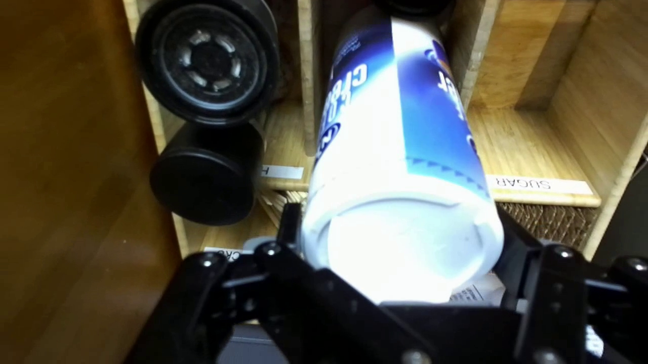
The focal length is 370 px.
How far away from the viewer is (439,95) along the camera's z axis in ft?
0.548

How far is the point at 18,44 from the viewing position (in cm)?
15.0

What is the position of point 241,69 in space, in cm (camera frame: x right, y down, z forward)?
(-3.7, -5.1, 16.7)

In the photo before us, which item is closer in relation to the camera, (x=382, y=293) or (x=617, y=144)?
(x=382, y=293)

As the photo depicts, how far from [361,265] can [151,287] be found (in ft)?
0.641

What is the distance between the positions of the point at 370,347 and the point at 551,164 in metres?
0.251

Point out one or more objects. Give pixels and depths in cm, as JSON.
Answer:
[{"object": "bottle", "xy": [364, 136], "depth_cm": 14.6}]

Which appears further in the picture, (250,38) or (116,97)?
(116,97)

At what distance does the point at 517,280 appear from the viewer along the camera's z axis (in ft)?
0.437

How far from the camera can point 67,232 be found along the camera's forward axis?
18.4cm

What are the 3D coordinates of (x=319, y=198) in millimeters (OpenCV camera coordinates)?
(-2, 6, 137)

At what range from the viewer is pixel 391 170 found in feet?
0.421

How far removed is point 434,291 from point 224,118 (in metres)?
0.122

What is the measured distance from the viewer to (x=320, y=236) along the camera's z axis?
5.48 inches

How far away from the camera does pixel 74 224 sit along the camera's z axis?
0.189 meters

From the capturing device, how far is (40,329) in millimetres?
171

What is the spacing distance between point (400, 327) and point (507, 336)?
0.029 metres
